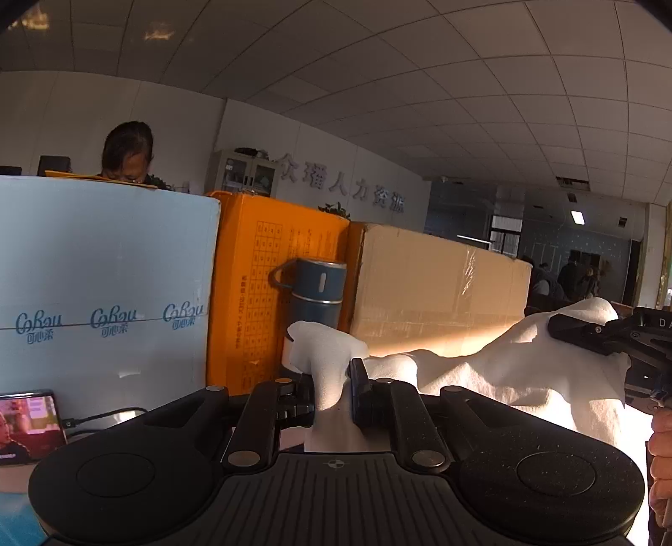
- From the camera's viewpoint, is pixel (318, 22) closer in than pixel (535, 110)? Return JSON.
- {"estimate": true}
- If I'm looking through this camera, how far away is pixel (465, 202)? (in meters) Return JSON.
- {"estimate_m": 5.93}
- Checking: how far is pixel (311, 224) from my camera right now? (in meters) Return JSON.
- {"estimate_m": 0.44}
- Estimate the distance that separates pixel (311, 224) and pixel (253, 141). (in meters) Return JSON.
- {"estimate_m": 4.08}
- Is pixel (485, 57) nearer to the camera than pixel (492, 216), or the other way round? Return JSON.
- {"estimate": "pixel (485, 57)"}
